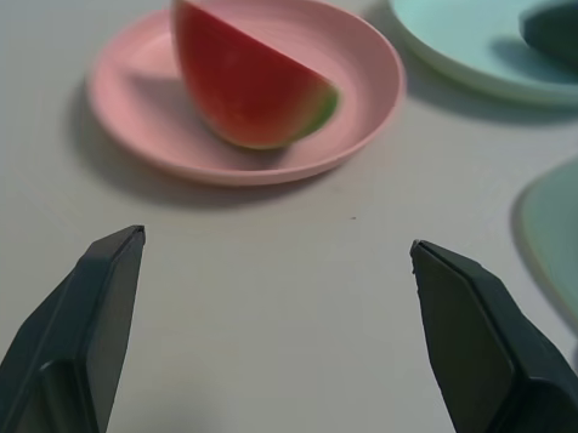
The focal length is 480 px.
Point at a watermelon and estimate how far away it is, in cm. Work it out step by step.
Position in the image: (261, 101)
Endpoints: (176, 52), (314, 130)
Size in pixels = sqrt((314 - 176)**2 + (130 - 52)**2) = 159 px
Actual size ~ 8.9 cm
Depth = focal length * actual size / size in pixels = 480 * 8.9 / 159 = 26.9 cm
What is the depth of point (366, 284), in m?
0.22
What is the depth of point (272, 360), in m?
0.20
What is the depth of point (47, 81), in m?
0.34
